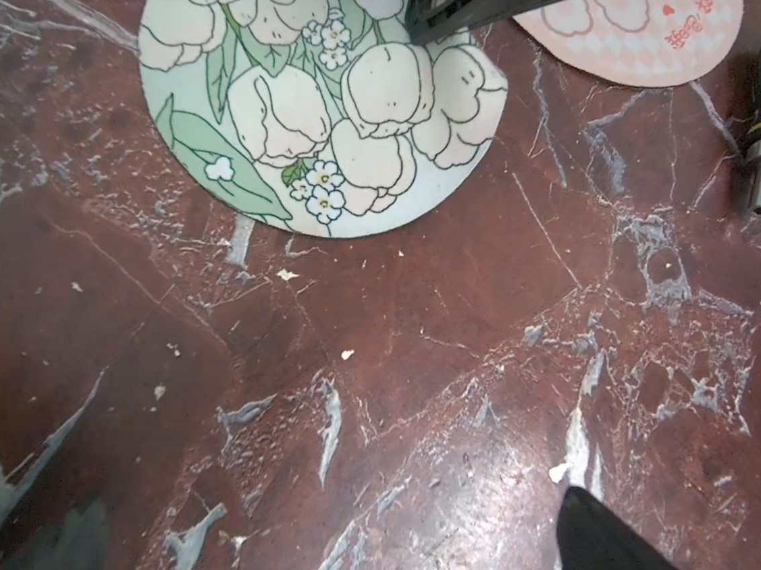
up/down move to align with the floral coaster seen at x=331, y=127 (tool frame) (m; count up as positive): 0.039
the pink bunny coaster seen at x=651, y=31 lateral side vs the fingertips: right
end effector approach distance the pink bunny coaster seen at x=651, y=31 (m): 0.226
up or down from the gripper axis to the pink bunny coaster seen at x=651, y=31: up
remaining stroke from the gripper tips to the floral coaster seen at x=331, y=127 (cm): 15.4
